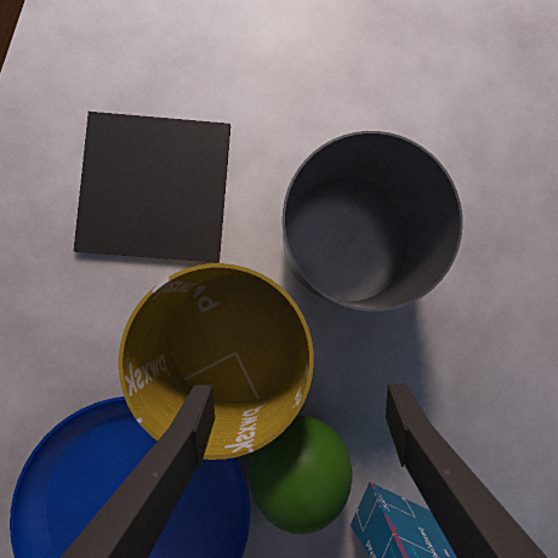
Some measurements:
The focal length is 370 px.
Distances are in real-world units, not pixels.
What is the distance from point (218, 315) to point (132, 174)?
11cm
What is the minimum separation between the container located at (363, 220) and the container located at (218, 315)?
1cm
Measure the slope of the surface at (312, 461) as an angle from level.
36 degrees
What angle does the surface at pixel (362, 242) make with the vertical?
90 degrees
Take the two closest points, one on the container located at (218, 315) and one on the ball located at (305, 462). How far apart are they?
1cm
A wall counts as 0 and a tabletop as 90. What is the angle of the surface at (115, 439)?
90 degrees
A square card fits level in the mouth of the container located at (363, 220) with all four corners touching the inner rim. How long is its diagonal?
8cm
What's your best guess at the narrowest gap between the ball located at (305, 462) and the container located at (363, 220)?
7cm
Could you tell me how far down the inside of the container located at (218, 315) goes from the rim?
7cm
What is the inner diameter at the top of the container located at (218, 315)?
8cm
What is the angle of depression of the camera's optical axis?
89 degrees
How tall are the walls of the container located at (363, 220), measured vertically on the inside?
7cm
